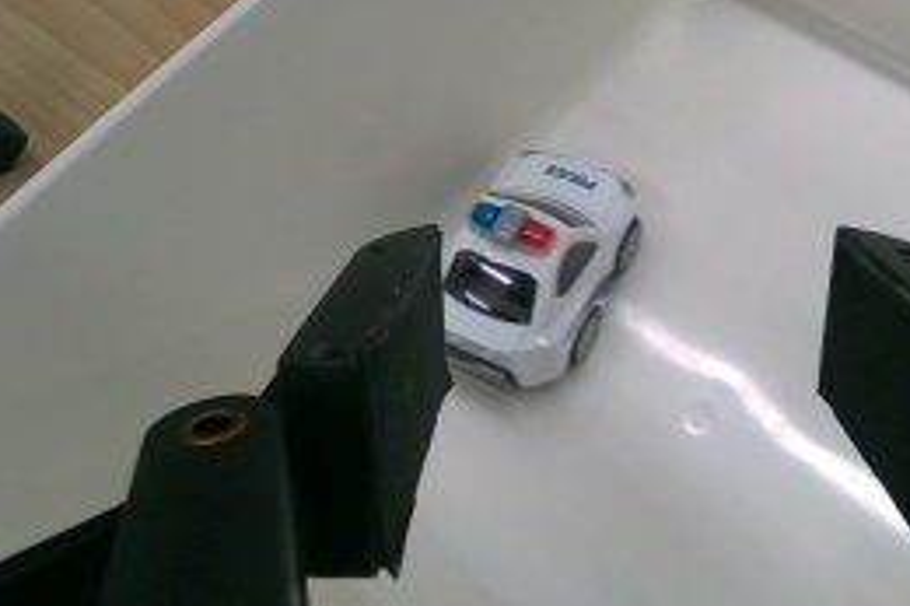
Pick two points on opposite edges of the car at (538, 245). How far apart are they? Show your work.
Actual size: about 6.2 cm
Edge pixels: (480, 374), (579, 158)
Apparent size = sqrt((579 - 480)^2 + (374 - 158)^2) = 238 px
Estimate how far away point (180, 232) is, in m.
0.153
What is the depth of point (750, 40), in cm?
23.6
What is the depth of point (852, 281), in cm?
9.5
